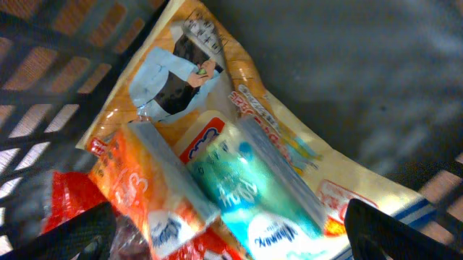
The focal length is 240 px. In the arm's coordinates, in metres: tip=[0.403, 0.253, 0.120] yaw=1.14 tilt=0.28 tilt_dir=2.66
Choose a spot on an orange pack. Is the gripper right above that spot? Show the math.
Orange pack: pixel (137, 180)
Where the gripper would land: (229, 181)
Error right in the picture ≈ -0.049 m
Error up in the picture ≈ 0.002 m
Picture right, in the arm's axes = (cos(yaw), sin(yaw)) = (cos(1.14), sin(1.14)) = (0.418, 0.909)
Picture up, in the arm's axes = (-sin(yaw), cos(yaw)) = (-0.909, 0.418)
Move = error right × picture right + error up × picture up = -0.049 × (0.418, 0.909) + 0.002 × (-0.909, 0.418) = (-0.022, -0.044) m
Target = tip + move = (0.403, 0.253) + (-0.022, -0.044) = (0.381, 0.209) m
Distance to move = √((-0.022)² + (-0.044)²) = 0.049 m
Lined up (within 0.02 m)? 0.049 ≥ 0.02, so no
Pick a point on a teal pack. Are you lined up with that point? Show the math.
Teal pack: pixel (249, 191)
Where the gripper would land: (229, 181)
Error right in the picture ≈ 0.011 m
Error up in the picture ≈ -0.004 m
Picture right, in the arm's axes = (cos(yaw), sin(yaw)) = (cos(1.14), sin(1.14)) = (0.418, 0.909)
Picture up, in the arm's axes = (-sin(yaw), cos(yaw)) = (-0.909, 0.418)
Move = error right × picture right + error up × picture up = 0.011 × (0.418, 0.909) + (-0.004) × (-0.909, 0.418) = (0.008, 0.008) m
Target = tip + move = (0.403, 0.253) + (0.008, 0.008) = (0.411, 0.261) m
Distance to move = √(0.008² + 0.008²) = 0.011 m
Lined up (within 0.02 m)? 0.011 < 0.02, so yes
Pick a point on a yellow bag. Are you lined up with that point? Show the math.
Yellow bag: pixel (181, 72)
Where the gripper would land: (229, 181)
Error right in the picture ≈ -0.031 m
Error up in the picture ≈ 0.060 m
Picture right, in the arm's axes = (cos(yaw), sin(yaw)) = (cos(1.14), sin(1.14)) = (0.418, 0.909)
Picture up, in the arm's axes = (-sin(yaw), cos(yaw)) = (-0.909, 0.418)
Move = error right × picture right + error up × picture up = -0.031 × (0.418, 0.909) + 0.060 × (-0.909, 0.418) = (-0.067, -0.003) m
Target = tip + move = (0.403, 0.253) + (-0.067, -0.003) = (0.336, 0.250) m
Distance to move = √((-0.067)² + (-0.003)²) = 0.067 m
Lined up (within 0.02 m)? 0.067 ≥ 0.02, so no
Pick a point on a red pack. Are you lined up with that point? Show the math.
Red pack: pixel (65, 198)
Where the gripper would land: (229, 181)
Error right in the picture ≈ -0.103 m
Error up in the picture ≈ -0.019 m
Picture right, in the arm's axes = (cos(yaw), sin(yaw)) = (cos(1.14), sin(1.14)) = (0.418, 0.909)
Picture up, in the arm's axes = (-sin(yaw), cos(yaw)) = (-0.909, 0.418)
Move = error right × picture right + error up × picture up = -0.103 × (0.418, 0.909) + (-0.019) × (-0.909, 0.418) = (-0.026, -0.102) m
Target = tip + move = (0.403, 0.253) + (-0.026, -0.102) = (0.377, 0.151) m
Distance to move = √((-0.026)² + (-0.102)²) = 0.105 m
Lined up (within 0.02 m)? 0.105 ≥ 0.02, so no
